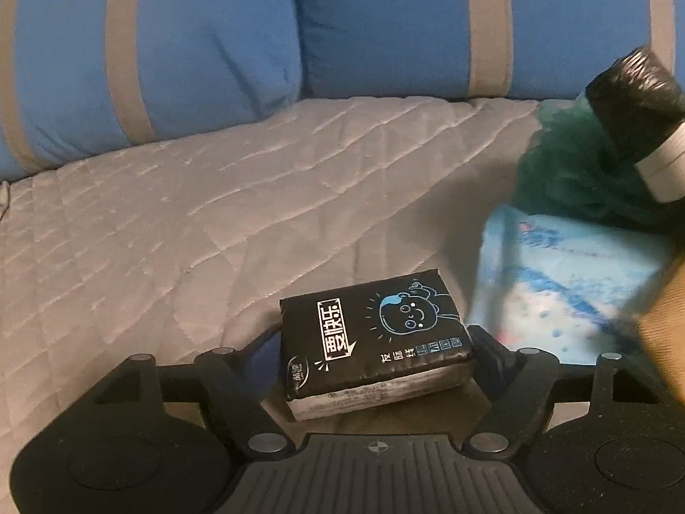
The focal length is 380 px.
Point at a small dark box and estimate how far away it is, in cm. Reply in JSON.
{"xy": [379, 342], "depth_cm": 11.8}
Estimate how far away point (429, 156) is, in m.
0.279
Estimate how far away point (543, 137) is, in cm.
18.1
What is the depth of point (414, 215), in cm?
22.8
